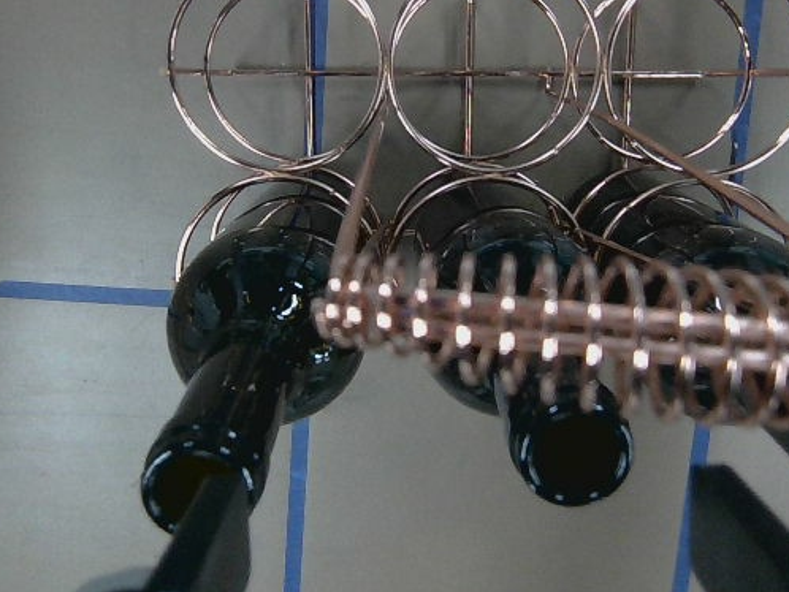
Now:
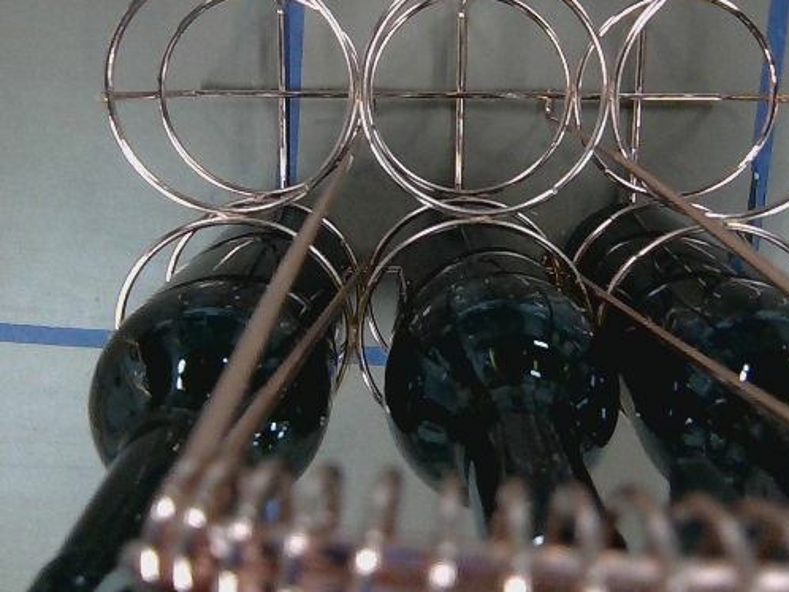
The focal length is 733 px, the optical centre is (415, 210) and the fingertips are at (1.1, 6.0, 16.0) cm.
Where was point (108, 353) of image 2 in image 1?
[182, 287]
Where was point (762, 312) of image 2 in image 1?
[735, 247]
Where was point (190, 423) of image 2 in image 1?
[259, 331]
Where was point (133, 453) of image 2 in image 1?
[212, 365]
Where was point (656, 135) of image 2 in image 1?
[646, 109]
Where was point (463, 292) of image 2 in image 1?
[477, 233]
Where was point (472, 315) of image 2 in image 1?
[487, 252]
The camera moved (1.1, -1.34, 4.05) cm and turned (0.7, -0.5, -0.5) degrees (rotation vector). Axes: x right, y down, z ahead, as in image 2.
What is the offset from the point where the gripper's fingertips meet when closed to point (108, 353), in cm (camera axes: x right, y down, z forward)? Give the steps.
Match in image 1: (182, 287)
Lens distortion: small
Without the rotation = (182, 287) rotated by (-0.7, 0.5, 0.5) degrees = (188, 294)
Shift in x = 188 - 108 = 80 px
Pixels from centre = 188 - 415 = -227 px
Depth = (focal length * move right - pixels from centre * move ahead) / shift = (733 * 1.1 - (-227) * 4.05) / 80 = (806.3 - (-919.35)) / 80 = 1725.65 / 80 = 21.6 cm
Right of the camera = (x - centre x) * depth / focal length = (108 - 415) * 21.6 / 733 = -9.0 cm
Down from the camera = (y - centre y) * depth / focal length = (353 - 210) * 21.6 / 733 = 4.2 cm
Offset = (right, down, depth) - fingertips = (-9.0, 4.2, 21.6) - (1.1, 6.0, 16.0) = (-10.1, -1.8, 5.6) cm
Would closing now pinch that exact spot? no
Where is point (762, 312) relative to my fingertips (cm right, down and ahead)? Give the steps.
Match in image 1: (735, 247)
Lens distortion: small
Without the rotation = (735, 247) rotated by (-0.7, 0.5, 0.5) degrees = (743, 259)
Shift in y = 259 - 312 = -53 px
Pixels from centre = 259 - 210 = 49 px
Depth = (focal length * move down - pixels from centre * move ahead) / shift = (733 * (-1.34) - 49 * 4.05) / (-53) = (-982.22 - 198.45) / (-53) = -1180.67 / (-53) = 22.3 cm
Right of the camera = (x - centre x) * depth / focal length = (762 - 415) * 22.3 / 733 = 10.6 cm
Down from the camera = (y - centre y) * depth / focal length = (312 - 210) * 22.3 / 733 = 3.1 cm
Offset = (right, down, depth) - fingertips = (10.6, 3.1, 22.3) - (1.1, 6.0, 16.0) = (9.5, -2.9, 6.3) cm
Would closing now pinch that exact spot? no
